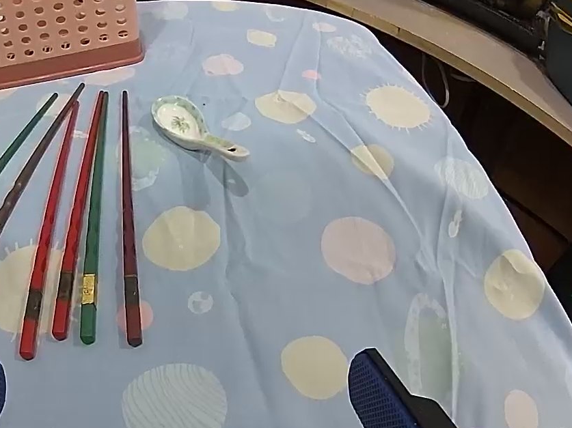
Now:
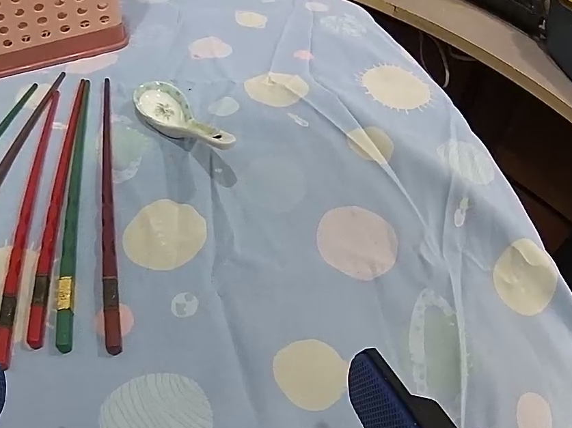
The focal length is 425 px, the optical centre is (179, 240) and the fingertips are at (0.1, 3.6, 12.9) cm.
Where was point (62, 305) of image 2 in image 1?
[86, 300]
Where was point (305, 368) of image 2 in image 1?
[310, 361]
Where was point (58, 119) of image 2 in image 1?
[79, 127]
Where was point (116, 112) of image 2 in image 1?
[134, 123]
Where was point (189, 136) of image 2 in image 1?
[204, 149]
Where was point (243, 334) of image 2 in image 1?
[254, 331]
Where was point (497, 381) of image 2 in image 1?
[485, 380]
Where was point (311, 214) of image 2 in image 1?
[317, 223]
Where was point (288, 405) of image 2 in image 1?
[295, 395]
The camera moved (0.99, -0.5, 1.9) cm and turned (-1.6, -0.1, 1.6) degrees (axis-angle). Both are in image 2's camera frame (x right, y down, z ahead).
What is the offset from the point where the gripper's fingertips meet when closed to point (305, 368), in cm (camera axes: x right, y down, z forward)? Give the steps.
In image 1: (310, 361)
Lens distortion: significant, but it mostly cancels in the depth
With the camera's turn undone = (310, 361) rotated by (1.6, 0.1, -1.6) degrees = (313, 345)
Parallax in y = 345 - 368 = -23 px
Pixels from centre = 345 - 240 = 105 px
Depth = (focal length * move down - pixels from centre * move ahead) / parallax = (425 * (-0.5) - 105 * 1.9) / (-23) = (-212.5 - 199.5) / (-23) = -412 / (-23) = 17.9 cm
Right of the camera ≈ 5.6 cm
Down from the camera ≈ 5.7 cm
From the fingertips = (right, down, depth) - fingertips = (5.6, 5.7, 17.9) - (0.1, 3.6, 12.9) = (5.5, 2.1, 5.0) cm
Is that point where the fingertips would close? no
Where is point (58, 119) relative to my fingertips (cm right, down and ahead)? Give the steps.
In image 1: (79, 127)
Lens distortion: too large to triangulate
Depth ≈ 30.9 cm
Right of the camera ≈ -9.4 cm
Down from the camera ≈ -9.4 cm
From the fingertips = (right, down, depth) - fingertips = (-9.4, -9.4, 30.9) - (0.1, 3.6, 12.9) = (-9.5, -13.0, 18.0) cm
Is that point where the fingertips would close? no
